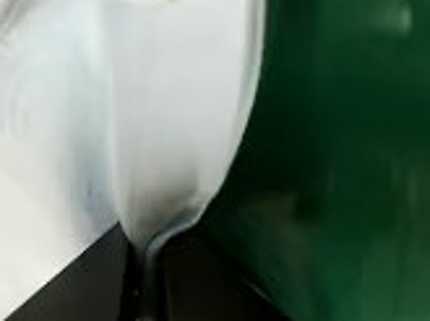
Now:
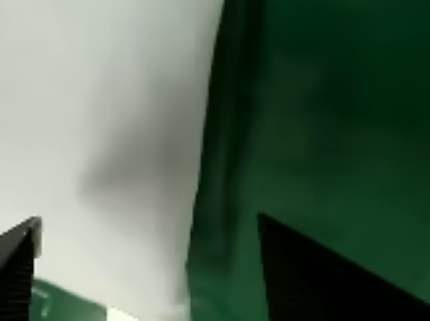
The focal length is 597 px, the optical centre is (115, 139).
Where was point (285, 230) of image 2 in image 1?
on the gripper
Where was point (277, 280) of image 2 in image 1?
on the gripper
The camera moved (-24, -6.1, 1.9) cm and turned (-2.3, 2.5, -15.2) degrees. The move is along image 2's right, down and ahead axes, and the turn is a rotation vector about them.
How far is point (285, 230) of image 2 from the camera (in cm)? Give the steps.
In image 1: it moves with the camera, so can't triangulate
Depth by eye: about 14.9 cm
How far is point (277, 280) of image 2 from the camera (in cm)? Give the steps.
In image 1: it moves with the camera, so can't triangulate
Depth by eye: about 14.7 cm
